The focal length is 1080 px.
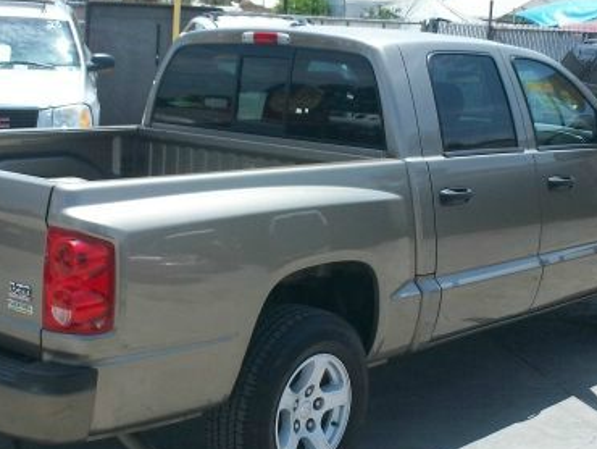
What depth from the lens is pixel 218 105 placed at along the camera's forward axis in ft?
17.7

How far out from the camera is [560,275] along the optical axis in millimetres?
5627

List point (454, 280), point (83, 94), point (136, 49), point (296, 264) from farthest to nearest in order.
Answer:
point (136, 49)
point (83, 94)
point (454, 280)
point (296, 264)

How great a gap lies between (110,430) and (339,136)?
195 centimetres

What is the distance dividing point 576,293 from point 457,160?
1453 mm

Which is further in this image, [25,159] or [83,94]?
[83,94]

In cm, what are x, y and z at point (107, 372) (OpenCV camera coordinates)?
(-60, 47, 339)

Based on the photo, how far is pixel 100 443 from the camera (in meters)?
4.79

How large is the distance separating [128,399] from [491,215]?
2.22 metres

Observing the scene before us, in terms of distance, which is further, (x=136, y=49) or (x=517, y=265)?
(x=136, y=49)

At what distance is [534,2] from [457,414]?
118 feet

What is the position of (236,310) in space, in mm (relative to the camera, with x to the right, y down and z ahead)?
(-217, 300, 3754)

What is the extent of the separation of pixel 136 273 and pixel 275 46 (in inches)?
81.3

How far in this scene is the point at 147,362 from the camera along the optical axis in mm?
3491

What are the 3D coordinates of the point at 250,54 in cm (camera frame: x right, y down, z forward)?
(-23, -83, 525)

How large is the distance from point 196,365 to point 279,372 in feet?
1.35

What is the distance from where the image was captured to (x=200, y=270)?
11.8ft

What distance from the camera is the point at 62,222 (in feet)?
10.9

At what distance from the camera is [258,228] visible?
3.80m

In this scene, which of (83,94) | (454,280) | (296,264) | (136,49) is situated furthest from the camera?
(136,49)

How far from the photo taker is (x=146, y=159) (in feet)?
18.4

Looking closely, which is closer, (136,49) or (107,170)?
(107,170)

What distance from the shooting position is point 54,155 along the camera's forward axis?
5354mm
